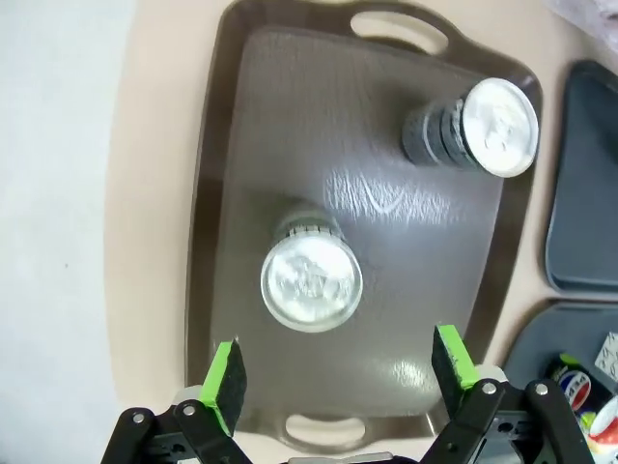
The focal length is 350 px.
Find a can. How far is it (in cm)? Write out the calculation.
Location: (312, 275)
Endpoints: (261, 294), (350, 249)
Span in pixels = sqrt((350 - 261)^2 + (294 - 249)^2) = 100 px
Actual span ≈ 5.1 cm
Distance from the camera = focal length * actual span / span in pixels = 350 * 5.1 / 100 = 17.8 cm
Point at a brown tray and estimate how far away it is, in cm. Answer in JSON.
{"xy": [310, 101], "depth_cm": 26.6}
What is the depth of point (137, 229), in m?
0.286
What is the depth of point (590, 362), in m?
0.364
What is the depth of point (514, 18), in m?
0.258
